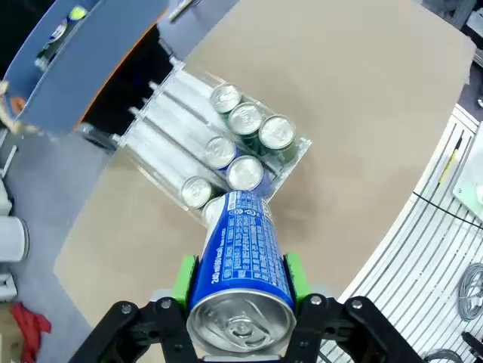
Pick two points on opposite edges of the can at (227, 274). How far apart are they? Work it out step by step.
Actual span: about 4.2 cm
Endpoints: (196, 274), (285, 274)
Apparent span = 285 - 196 = 89 px
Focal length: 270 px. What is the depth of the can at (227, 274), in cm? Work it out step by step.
Distance = focal length * actual span / apparent span = 270 * 4.2 / 89 = 12.7 cm
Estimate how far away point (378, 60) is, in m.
0.505
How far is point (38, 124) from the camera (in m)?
0.272
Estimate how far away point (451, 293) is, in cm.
50.1
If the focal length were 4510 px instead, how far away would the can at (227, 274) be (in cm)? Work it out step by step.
Distance = focal length * actual span / apparent span = 4510 * 4.2 / 89 = 212.8 cm
